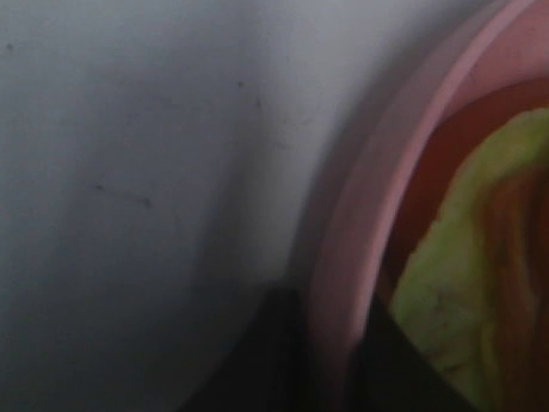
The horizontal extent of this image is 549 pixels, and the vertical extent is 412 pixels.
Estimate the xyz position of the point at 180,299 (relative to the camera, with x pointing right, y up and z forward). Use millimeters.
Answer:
(-18, -18, 120)

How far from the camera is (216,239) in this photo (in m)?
0.12

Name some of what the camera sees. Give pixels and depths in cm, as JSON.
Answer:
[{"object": "pink plate", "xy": [380, 178], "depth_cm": 10.2}]

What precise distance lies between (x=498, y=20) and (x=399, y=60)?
0.04 meters

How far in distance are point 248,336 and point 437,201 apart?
5.2cm

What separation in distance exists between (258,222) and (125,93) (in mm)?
38

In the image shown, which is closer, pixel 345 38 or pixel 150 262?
pixel 150 262

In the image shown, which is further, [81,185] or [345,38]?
[345,38]

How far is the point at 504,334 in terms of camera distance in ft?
0.40

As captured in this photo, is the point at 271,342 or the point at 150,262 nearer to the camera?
the point at 271,342

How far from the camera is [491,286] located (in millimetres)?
123

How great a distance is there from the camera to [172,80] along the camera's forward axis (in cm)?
11.9

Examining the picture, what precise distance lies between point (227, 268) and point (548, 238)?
6.6 centimetres

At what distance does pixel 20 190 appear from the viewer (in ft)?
0.35

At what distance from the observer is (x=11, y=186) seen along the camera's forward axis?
106 mm

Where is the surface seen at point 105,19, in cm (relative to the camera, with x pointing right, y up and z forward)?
(-3.1, 3.5, 11.2)

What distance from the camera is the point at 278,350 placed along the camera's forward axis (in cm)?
9.2

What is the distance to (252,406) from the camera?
77 mm
